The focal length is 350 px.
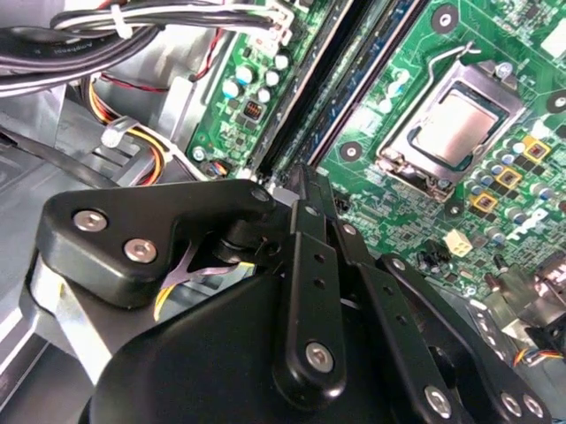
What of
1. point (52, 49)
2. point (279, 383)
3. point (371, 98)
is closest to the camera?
point (279, 383)

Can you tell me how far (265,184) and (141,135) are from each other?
0.070 meters

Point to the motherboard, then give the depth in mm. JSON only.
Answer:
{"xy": [495, 97], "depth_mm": 171}

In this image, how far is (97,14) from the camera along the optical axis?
11.4 cm

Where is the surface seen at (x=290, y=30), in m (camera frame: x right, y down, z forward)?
(0.004, -0.082, 0.160)

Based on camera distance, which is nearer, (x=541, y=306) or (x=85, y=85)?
(x=85, y=85)

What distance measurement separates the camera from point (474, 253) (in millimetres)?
229

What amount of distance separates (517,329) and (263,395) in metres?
0.227

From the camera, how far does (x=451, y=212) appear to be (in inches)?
8.36

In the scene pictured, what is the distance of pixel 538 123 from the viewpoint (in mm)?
181

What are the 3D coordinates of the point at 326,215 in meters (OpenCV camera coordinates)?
(0.017, 0.003, 0.137)

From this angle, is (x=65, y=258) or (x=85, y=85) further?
(x=85, y=85)

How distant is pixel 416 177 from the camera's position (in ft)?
0.656

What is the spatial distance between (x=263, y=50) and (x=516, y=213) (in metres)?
0.172

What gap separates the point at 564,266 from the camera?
0.224 m

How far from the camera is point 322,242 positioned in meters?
0.105

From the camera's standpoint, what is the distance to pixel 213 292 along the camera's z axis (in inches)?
10.81

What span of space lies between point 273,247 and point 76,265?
0.059 m
